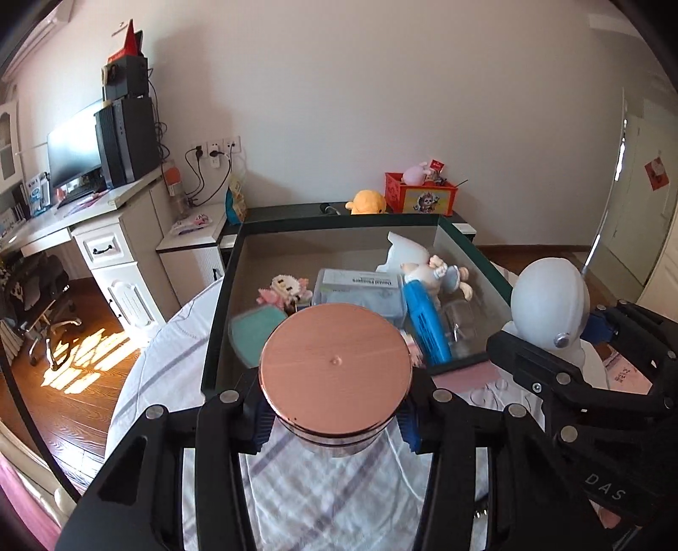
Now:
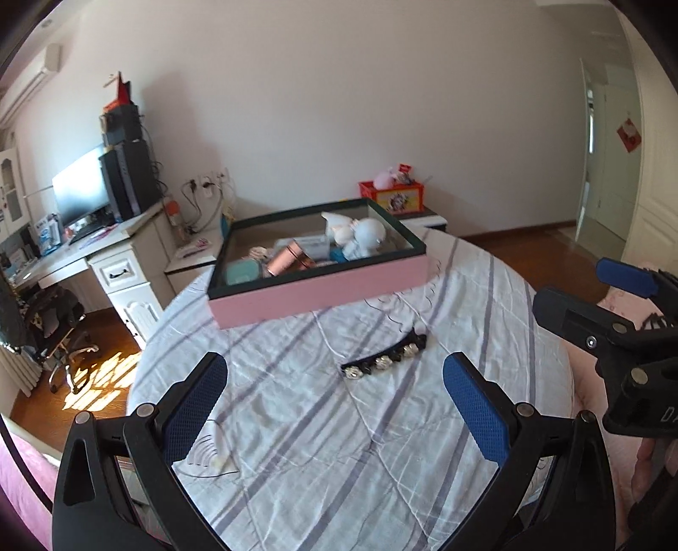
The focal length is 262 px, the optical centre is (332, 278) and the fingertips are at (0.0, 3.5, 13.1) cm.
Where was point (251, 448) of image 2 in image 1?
out of view
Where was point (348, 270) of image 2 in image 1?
[451, 371]
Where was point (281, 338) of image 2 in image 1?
[334, 470]
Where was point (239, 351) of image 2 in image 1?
[267, 484]
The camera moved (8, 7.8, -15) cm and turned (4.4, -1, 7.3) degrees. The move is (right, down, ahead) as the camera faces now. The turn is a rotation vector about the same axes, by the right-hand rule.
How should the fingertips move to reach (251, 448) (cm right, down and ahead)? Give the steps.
Same point in image 1: out of view, so can't triangulate
Estimated depth ≈ 17.7 cm
Right of the camera ≈ -6.8 cm
Down from the camera ≈ 14.2 cm
Offset = (right, down, depth) - fingertips = (-6.8, 14.2, 17.7) - (0.0, 3.5, 13.1) = (-6.8, 10.7, 4.6) cm
Between the fingers? no
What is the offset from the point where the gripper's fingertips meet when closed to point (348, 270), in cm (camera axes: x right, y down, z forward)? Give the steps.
Same point in image 1: (451, 371)
Lens distortion: too large to triangulate
Estimated depth ≈ 30.9 cm
Right of the camera = (x - centre x) × depth / focal length = (348 - 332) × 30.9 / 262 = 1.9 cm
Down from the camera = (y - centre y) × depth / focal length = (270 - 278) × 30.9 / 262 = -0.9 cm
Offset = (right, down, depth) - fingertips = (1.9, -0.9, 30.9) - (0.0, 3.5, 13.1) = (1.9, -4.4, 17.8) cm
Between the fingers? no
